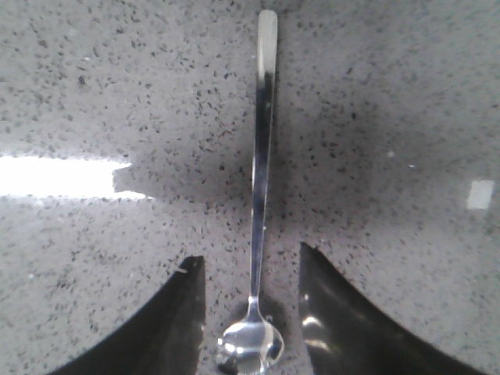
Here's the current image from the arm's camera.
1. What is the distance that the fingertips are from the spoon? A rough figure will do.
about 10cm
